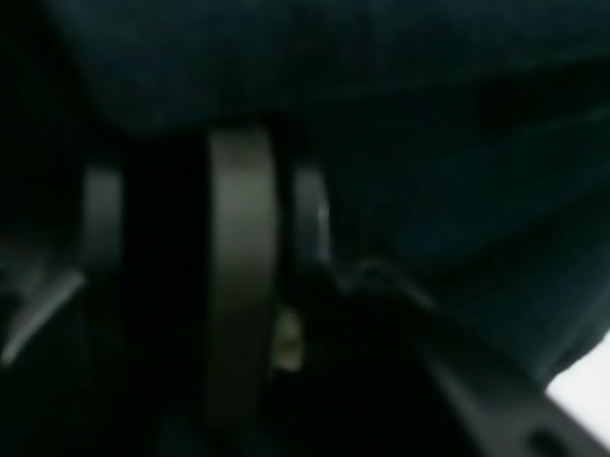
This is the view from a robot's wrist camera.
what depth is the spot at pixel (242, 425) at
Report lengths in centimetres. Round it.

10 cm

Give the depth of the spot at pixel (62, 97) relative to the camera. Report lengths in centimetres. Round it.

10 cm

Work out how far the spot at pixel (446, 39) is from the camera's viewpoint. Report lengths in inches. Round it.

4 in

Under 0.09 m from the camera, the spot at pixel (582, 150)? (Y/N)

N

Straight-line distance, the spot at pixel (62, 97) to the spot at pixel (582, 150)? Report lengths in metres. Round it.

0.08 m

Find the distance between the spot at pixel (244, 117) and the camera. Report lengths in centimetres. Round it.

9 cm

